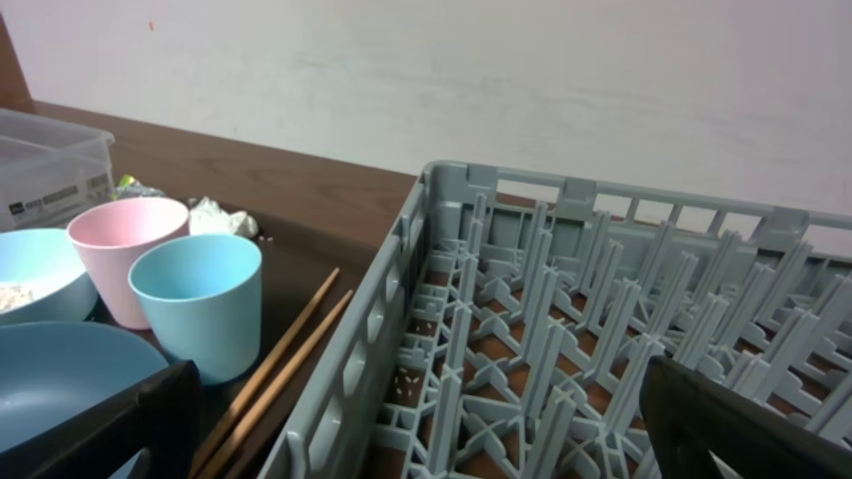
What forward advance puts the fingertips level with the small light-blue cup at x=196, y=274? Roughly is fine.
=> About 194 mm
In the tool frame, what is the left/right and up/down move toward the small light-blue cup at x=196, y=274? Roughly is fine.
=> 162 mm left, then 80 mm down
